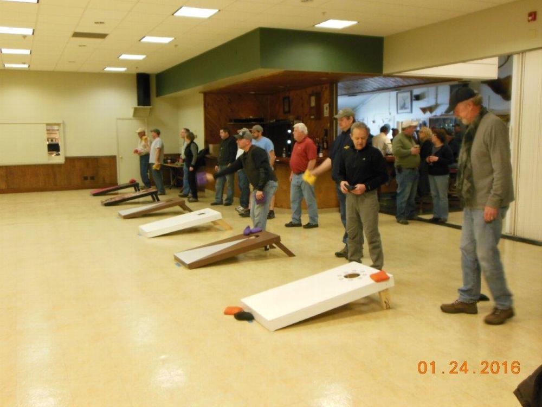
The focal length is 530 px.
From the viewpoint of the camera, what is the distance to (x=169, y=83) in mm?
13555

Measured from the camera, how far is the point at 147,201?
38.1ft

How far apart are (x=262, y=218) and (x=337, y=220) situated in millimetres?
2480

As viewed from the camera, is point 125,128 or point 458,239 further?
point 125,128

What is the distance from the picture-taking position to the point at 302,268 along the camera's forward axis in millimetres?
5613

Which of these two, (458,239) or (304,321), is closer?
(304,321)

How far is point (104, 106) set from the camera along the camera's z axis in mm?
14508

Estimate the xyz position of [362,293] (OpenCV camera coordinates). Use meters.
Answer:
(0.71, 0.70, 4.09)

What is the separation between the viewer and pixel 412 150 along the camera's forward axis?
26.6 feet

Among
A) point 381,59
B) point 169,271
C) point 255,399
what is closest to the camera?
point 255,399

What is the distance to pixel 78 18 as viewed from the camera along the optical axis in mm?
7723

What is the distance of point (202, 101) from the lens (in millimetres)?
12992

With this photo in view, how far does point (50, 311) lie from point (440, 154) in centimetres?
603

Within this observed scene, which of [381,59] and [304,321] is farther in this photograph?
[381,59]

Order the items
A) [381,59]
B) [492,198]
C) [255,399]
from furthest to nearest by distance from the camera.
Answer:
1. [381,59]
2. [492,198]
3. [255,399]

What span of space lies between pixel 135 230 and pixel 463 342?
17.9 ft

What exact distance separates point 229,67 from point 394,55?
9.61 feet

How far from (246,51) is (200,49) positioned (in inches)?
82.1

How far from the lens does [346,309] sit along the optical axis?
428cm

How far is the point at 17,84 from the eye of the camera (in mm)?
13656

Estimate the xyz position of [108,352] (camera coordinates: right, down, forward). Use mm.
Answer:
(-1092, 1001, 3533)

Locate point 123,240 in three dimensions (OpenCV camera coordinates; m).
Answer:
(-2.03, 0.50, 7.23)

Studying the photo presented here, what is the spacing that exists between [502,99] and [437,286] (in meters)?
9.14
